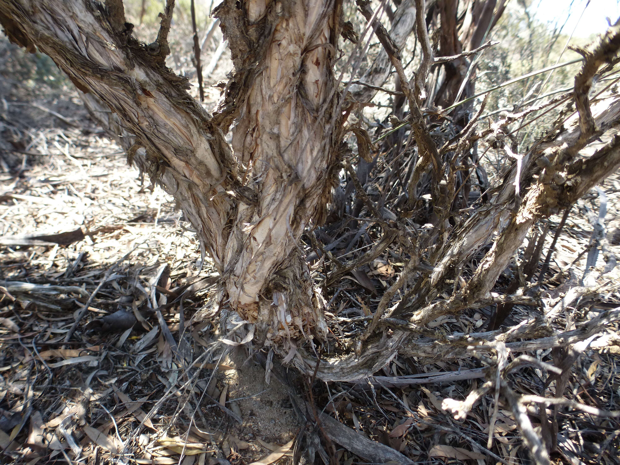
How far does the camera sit from the dry brown leaf at pixel (74, 361)? (in millimeters) No need to be exact. Write numbers in words.
Answer: Eight hundred forty millimetres
Given the surface at (614, 111) and the fallen stick at pixel (425, 378), return the one farther from the camera.
Answer: The fallen stick at pixel (425, 378)
What is the depth value of the curled dry leaf at pixel (182, 446)? (in millimeters) No need to be exact. Write numbers in words.
Answer: Seven hundred eleven millimetres
Check which of the surface at (442, 390) and the surface at (319, 125) is farther from the camera.
Answer: The surface at (442, 390)
How far off is the curled dry leaf at pixel (182, 446) from the fallen stick at pixel (425, 378)? (in millimeters) No need to be exact. Write numbers in words.
Answer: Four hundred thirty-eight millimetres
Based on this photo, what's the distance between the dry brown leaf at pixel (74, 361) and the surface at (319, 125)? (in millimeters) No need to be exact. Write numbers in words.
Answer: Six hundred ninety-seven millimetres
